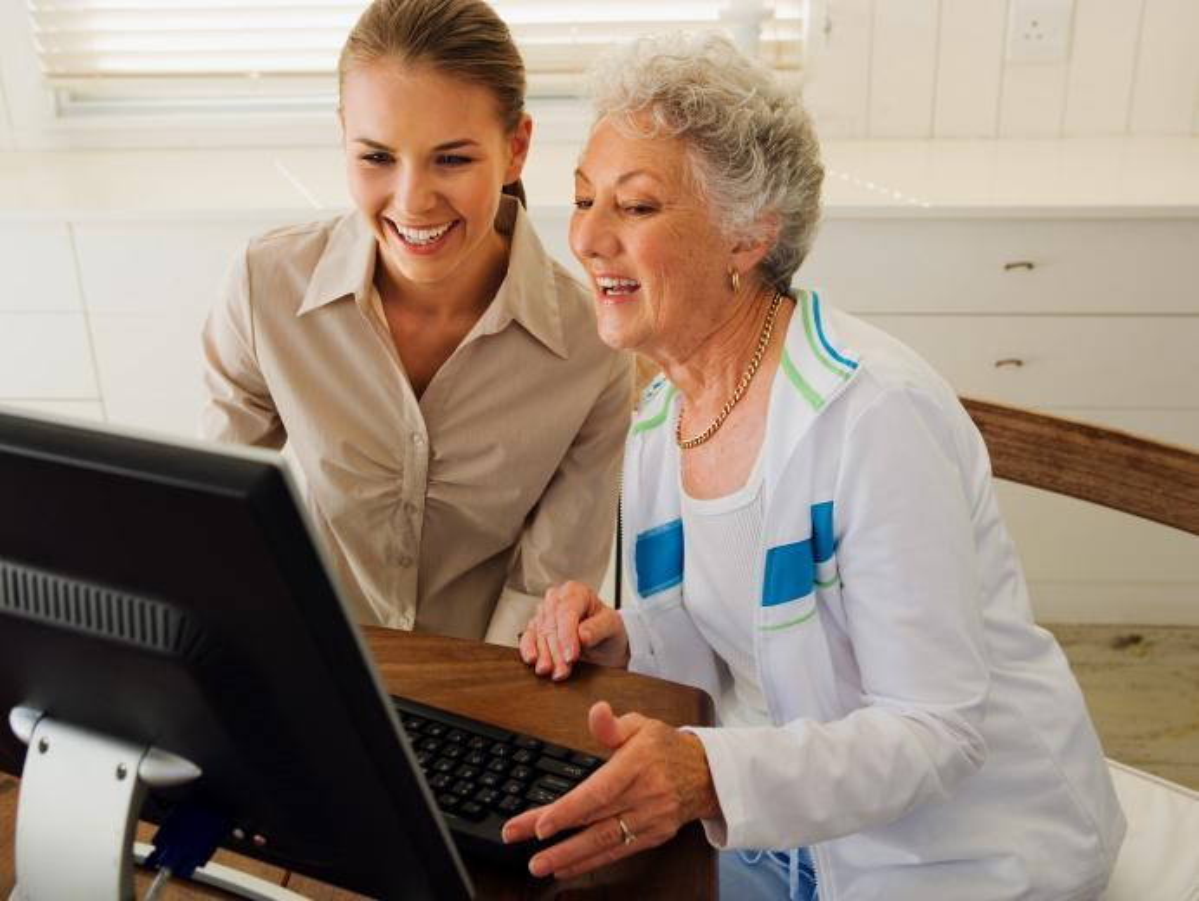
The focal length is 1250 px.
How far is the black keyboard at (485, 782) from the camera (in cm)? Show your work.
Endpoints: (394, 700), (602, 763)
True size ≈ 16.2 cm
Size in the image = √((602 − 394)² + (763 − 700)²) = 217 px
Distance from the camera = focal length × true size / size in the image = 1250 × 16.2 / 217 = 93.3 cm
